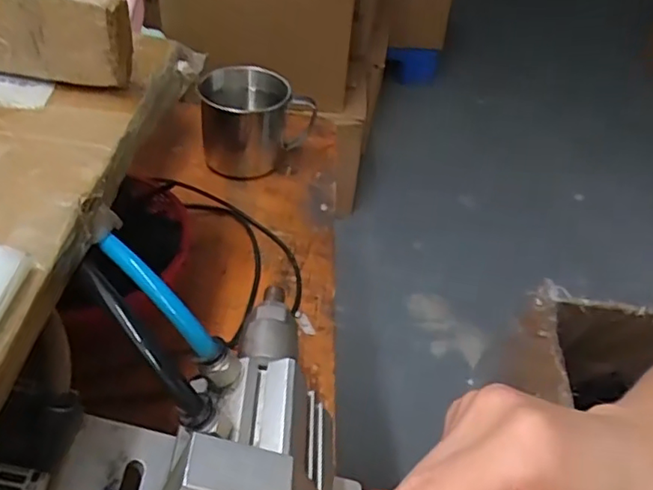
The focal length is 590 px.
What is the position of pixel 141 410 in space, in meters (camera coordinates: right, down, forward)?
(-0.103, 0.092, 0.329)

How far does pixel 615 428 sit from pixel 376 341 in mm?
1110

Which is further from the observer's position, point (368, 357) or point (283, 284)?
point (368, 357)

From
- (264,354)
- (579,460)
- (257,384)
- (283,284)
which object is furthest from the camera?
(283,284)

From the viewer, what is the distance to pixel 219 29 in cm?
134.2

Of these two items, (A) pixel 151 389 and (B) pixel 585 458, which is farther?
(A) pixel 151 389

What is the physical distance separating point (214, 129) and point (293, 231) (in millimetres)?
121

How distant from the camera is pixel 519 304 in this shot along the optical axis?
186.6 cm

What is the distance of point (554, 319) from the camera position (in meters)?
0.784

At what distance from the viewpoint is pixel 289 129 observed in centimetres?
56.4

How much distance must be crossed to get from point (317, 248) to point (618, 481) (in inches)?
11.19

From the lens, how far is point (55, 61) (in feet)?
0.920

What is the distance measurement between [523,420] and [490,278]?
1.695m

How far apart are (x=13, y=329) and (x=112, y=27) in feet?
0.495

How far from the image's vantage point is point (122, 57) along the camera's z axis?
0.282 m

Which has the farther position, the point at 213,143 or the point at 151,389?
the point at 213,143

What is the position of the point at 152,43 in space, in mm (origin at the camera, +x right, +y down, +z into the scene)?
(-102, -118, 348)

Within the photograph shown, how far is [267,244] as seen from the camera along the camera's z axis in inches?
17.42

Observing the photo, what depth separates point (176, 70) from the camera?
0.333 metres

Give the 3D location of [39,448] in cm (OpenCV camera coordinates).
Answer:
(-10.7, 7.6, 22.1)

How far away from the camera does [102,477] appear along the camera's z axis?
24.6cm

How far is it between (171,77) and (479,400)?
0.762 ft

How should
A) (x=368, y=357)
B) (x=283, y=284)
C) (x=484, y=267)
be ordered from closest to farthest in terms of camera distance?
(x=283, y=284) → (x=368, y=357) → (x=484, y=267)
